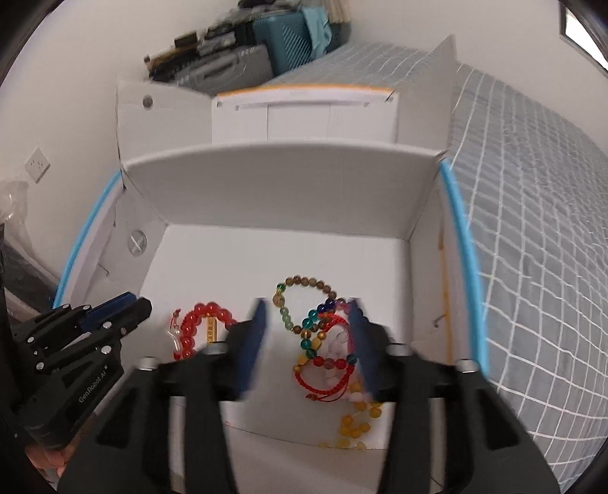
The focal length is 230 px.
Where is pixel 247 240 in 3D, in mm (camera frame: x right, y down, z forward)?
(-73, -8, 268)

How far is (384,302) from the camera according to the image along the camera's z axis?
0.707 feet

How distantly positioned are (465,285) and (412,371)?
0.069m

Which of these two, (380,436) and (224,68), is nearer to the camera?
(380,436)

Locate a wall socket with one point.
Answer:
(37, 165)

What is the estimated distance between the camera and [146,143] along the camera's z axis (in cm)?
22.8

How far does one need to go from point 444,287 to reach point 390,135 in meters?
0.300

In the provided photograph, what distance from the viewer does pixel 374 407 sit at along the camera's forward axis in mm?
164

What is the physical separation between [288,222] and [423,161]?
0.503 ft

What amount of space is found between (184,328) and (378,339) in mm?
203

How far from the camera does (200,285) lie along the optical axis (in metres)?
0.244

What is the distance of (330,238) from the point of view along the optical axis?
0.260m

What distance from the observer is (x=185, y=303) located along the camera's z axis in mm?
234

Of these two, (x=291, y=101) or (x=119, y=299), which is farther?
(x=291, y=101)

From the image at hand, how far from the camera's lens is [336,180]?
0.194 metres

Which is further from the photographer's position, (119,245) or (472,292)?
(119,245)

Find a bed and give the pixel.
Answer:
[539, 212]

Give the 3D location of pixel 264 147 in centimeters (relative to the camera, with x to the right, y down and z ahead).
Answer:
(-3.7, -8.1, 17.4)

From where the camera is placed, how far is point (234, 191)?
223 millimetres
